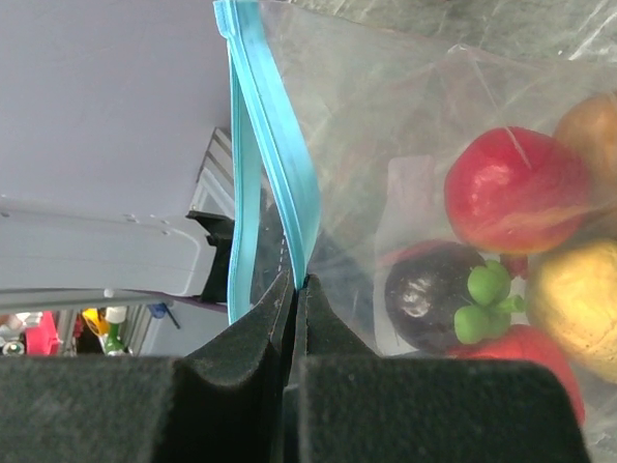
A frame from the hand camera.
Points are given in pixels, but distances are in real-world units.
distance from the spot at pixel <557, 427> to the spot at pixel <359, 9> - 50.8 cm
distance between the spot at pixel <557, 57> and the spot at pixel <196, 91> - 46.9 cm
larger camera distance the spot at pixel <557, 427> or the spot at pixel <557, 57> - the spot at pixel <557, 57>
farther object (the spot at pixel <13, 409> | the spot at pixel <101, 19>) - the spot at pixel <101, 19>
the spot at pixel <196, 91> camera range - 63.4 cm
